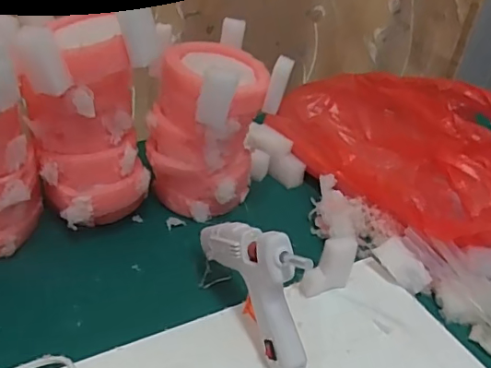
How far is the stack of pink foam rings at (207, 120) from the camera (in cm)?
53.5
